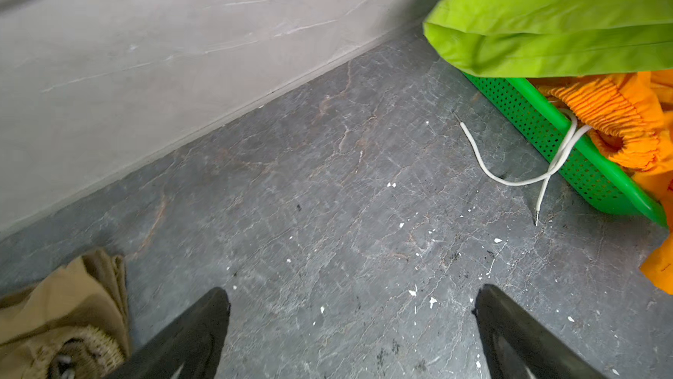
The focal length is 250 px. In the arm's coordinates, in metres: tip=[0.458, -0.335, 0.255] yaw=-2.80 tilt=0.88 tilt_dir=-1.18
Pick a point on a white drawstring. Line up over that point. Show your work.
White drawstring: at (574, 135)
Where the gripper would land: (362, 289)
Error right in the image ≈ 0.225 m
Error up in the image ≈ 0.135 m
Image right, in the arm's axes = (cos(yaw), sin(yaw)) = (cos(-2.80), sin(-2.80)) = (-0.942, -0.335)
Image up, in the arm's axes = (-sin(yaw), cos(yaw)) = (0.335, -0.942)
Move = error right × image right + error up × image up = 0.225 × (-0.942, -0.335) + 0.135 × (0.335, -0.942) = (-0.167, -0.203) m
New position = tip + move = (0.458, -0.335) + (-0.167, -0.203) = (0.291, -0.538) m
Distance to move = √((-0.167)² + (-0.203)²) = 0.263 m
Lined up to begin with (within 0.02 m)? 0.263 ≥ 0.02, so no
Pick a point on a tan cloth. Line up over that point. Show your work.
Tan cloth: at (67, 316)
Where the gripper would land: (362, 289)
Error right in the image ≈ -0.349 m
Error up in the image ≈ -0.023 m
Image right, in the arm's axes = (cos(yaw), sin(yaw)) = (cos(-2.80), sin(-2.80)) = (-0.942, -0.335)
Image up, in the arm's axes = (-sin(yaw), cos(yaw)) = (0.335, -0.942)
Move = error right × image right + error up × image up = -0.349 × (-0.942, -0.335) + (-0.023) × (0.335, -0.942) = (0.321, 0.139) m
New position = tip + move = (0.458, -0.335) + (0.321, 0.139) = (0.779, -0.196) m
Distance to move = √(0.321² + 0.139²) = 0.350 m
Lined up to begin with (within 0.02 m)? 0.350 ≥ 0.02, so no
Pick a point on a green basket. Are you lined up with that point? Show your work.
Green basket: at (518, 97)
Where the gripper would land: (362, 289)
Error right in the image ≈ 0.204 m
Error up in the image ≈ 0.206 m
Image right, in the arm's axes = (cos(yaw), sin(yaw)) = (cos(-2.80), sin(-2.80)) = (-0.942, -0.335)
Image up, in the arm's axes = (-sin(yaw), cos(yaw)) = (0.335, -0.942)
Move = error right × image right + error up × image up = 0.204 × (-0.942, -0.335) + 0.206 × (0.335, -0.942) = (-0.123, -0.262) m
New position = tip + move = (0.458, -0.335) + (-0.123, -0.262) = (0.335, -0.597) m
Distance to move = √((-0.123)² + (-0.262)²) = 0.289 m
Lined up (within 0.02 m)? 0.289 ≥ 0.02, so no
